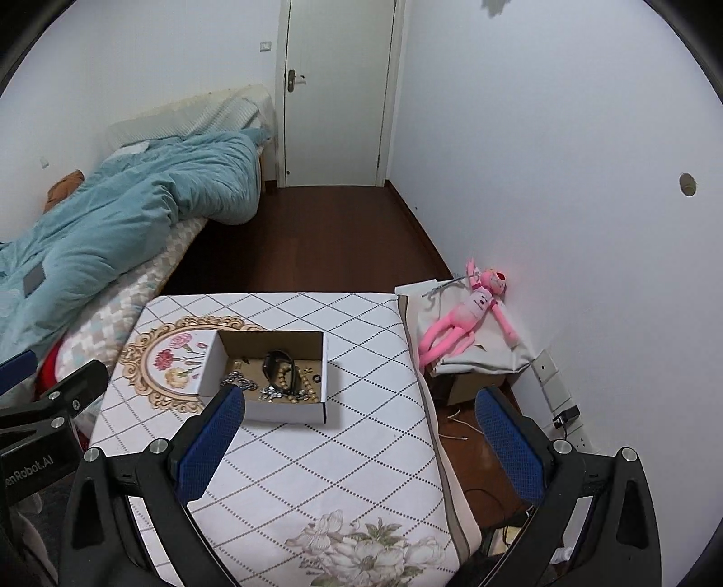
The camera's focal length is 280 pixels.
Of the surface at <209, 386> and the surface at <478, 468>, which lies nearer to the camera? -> the surface at <209, 386>
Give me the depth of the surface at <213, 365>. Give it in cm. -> 36.8 cm
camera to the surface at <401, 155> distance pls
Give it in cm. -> 180.7 cm
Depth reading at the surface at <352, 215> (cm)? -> 182.1 cm
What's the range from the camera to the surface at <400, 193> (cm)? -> 195.7 cm
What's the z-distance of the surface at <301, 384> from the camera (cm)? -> 41.1 cm
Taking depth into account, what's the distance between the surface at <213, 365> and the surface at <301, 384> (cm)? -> 13.8 cm
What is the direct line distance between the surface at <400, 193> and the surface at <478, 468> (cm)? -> 184.5 cm
